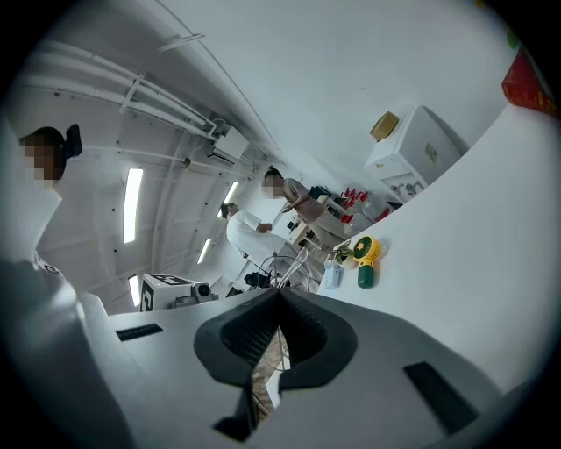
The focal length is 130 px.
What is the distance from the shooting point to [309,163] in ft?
8.122

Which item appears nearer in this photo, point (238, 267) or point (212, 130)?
point (212, 130)

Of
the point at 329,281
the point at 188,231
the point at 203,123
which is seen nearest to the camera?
the point at 329,281

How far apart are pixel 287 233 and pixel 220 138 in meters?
3.998

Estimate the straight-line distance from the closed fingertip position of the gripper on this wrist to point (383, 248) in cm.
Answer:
34.2

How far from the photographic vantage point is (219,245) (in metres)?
5.935

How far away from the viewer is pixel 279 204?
529.0cm

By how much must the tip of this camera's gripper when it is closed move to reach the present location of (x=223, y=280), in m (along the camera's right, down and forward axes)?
(-2.728, 2.800, 5.915)

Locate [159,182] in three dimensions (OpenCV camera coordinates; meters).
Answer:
(-2.648, -0.888, 2.268)

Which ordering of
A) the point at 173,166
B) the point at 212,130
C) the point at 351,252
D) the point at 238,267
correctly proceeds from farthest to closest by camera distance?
the point at 238,267, the point at 173,166, the point at 212,130, the point at 351,252

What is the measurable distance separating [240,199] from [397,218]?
568.9cm

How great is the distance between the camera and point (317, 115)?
2.904 feet

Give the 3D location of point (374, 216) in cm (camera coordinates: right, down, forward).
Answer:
(106.8, -7.6, 128.7)

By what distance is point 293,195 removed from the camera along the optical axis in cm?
175.1

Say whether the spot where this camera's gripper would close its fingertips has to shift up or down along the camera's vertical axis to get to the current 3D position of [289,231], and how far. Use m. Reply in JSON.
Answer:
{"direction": "down", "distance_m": 0.273}

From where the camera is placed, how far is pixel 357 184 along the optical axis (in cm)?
177.9

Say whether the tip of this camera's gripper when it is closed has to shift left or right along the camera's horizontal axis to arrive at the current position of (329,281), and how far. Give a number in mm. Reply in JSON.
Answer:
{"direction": "right", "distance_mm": 174}

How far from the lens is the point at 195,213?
4.048 meters

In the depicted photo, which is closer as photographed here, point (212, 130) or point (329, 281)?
point (329, 281)

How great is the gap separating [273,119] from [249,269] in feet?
18.717

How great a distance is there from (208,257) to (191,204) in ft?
11.204

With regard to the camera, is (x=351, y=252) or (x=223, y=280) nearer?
(x=351, y=252)

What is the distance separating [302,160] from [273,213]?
9.986 ft

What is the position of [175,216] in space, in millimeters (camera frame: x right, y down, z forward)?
(-2971, -196, 3251)

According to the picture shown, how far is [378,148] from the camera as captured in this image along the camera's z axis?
468mm

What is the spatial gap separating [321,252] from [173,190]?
3.865 metres

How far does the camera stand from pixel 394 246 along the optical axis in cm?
26.2
